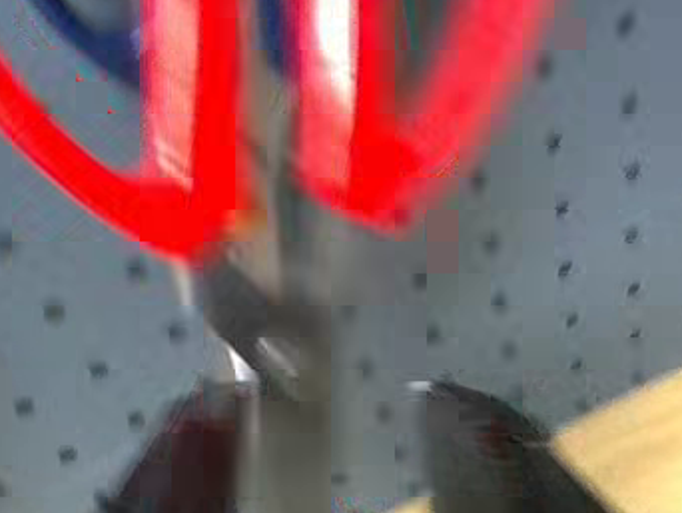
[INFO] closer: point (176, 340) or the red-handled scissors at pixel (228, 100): the red-handled scissors at pixel (228, 100)
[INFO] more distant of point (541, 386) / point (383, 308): point (541, 386)
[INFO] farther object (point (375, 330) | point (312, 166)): point (375, 330)
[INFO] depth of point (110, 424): 23.4 centimeters
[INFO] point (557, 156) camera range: 23.7 centimeters
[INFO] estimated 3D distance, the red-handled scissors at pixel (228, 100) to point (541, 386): 21.5 centimeters
